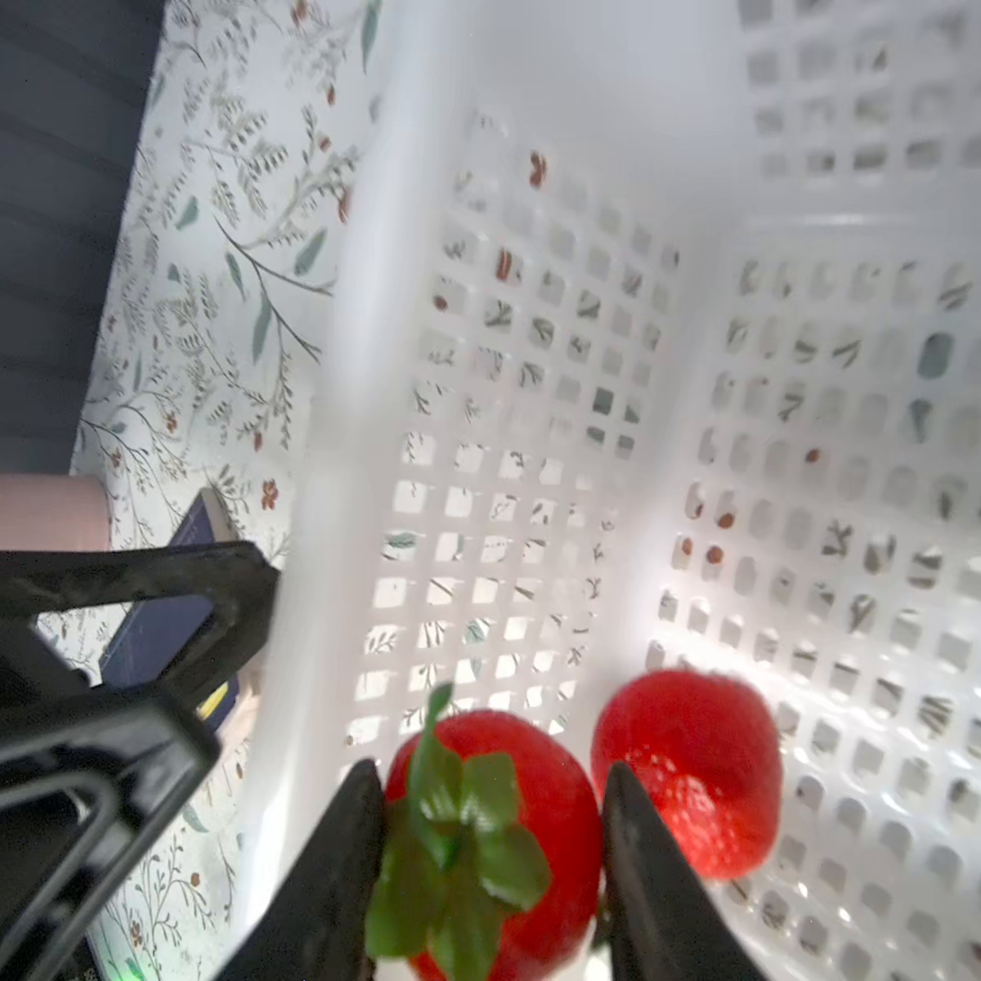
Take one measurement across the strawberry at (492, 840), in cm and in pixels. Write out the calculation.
Physical span ≈ 3.3 cm
Opposite edges: (389, 825), (601, 857)
Span in pixels = √((601 − 389)² + (857 − 825)²) = 214 px
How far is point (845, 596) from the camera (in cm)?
14.8
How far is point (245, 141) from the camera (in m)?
0.337
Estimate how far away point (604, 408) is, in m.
0.164
